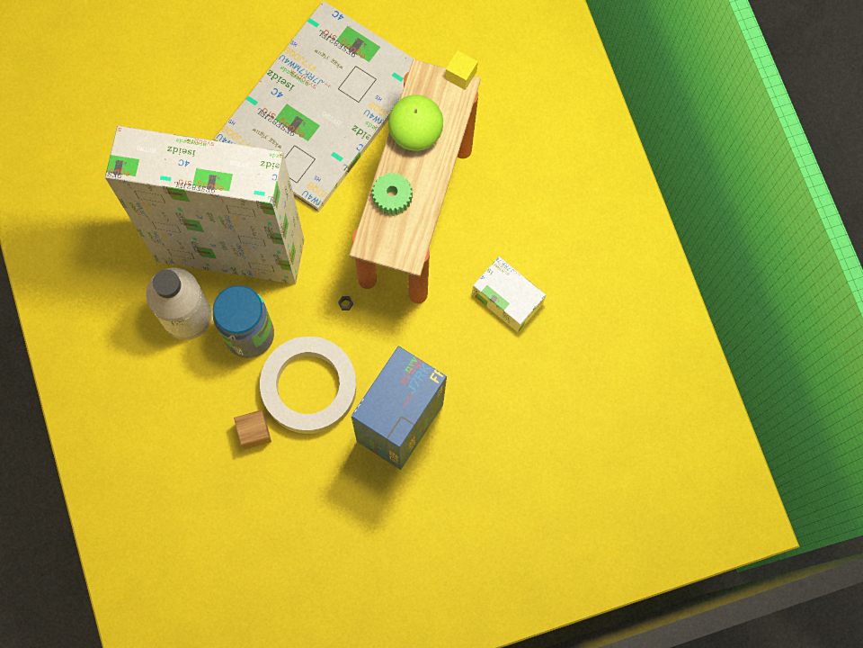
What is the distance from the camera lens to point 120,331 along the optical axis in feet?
5.227

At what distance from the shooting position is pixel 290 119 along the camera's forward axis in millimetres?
1650

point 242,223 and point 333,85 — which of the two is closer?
point 242,223

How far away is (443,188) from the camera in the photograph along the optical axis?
1.471m

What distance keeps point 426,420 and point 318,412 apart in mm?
139

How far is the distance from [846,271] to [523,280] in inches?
15.20

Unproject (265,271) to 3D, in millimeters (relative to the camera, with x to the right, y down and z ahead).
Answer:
(-201, -64, 1578)

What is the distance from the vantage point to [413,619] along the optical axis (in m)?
1.511

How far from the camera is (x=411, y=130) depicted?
4.701ft

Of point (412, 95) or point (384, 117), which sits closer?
point (412, 95)

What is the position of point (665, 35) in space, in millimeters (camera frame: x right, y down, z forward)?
(303, -373, 1684)

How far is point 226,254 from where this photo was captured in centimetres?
153.4

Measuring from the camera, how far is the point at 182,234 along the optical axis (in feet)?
4.875

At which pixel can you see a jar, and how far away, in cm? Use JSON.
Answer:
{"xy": [243, 321], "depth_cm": 147.9}

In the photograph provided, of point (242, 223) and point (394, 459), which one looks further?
point (394, 459)

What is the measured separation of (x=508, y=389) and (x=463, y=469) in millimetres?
112

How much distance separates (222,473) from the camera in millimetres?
1550

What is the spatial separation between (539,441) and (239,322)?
0.387m
